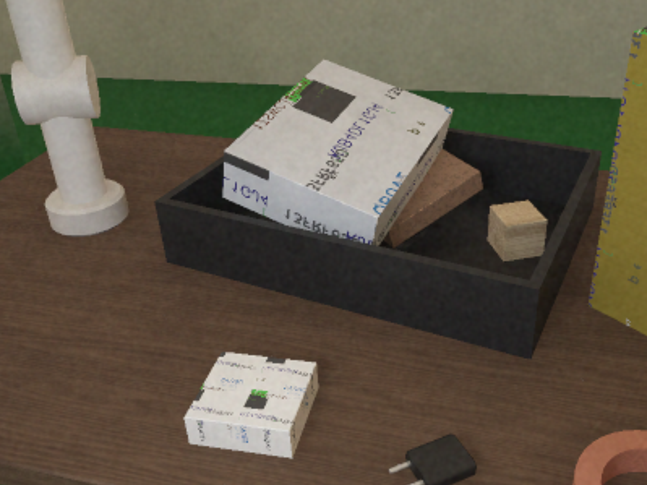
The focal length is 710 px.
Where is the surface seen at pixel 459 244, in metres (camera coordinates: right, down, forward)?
(0.151, 0.002, 0.777)

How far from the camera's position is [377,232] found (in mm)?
672

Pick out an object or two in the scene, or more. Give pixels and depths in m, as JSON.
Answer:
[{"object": "box", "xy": [336, 154], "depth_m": 0.705}, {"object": "charger", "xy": [437, 464], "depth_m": 0.504}, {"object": "block", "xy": [516, 231], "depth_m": 0.723}]

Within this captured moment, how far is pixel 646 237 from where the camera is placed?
0.593 meters

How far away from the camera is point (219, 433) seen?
0.543m

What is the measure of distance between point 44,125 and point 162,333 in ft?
0.939

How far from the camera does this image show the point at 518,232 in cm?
72.4

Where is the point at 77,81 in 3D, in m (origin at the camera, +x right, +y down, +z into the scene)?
(-0.258, -0.169, 0.765)

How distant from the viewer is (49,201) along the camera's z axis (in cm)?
84.8

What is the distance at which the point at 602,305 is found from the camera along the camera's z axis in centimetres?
65.8

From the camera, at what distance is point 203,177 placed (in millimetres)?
795

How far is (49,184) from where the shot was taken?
38.23 inches
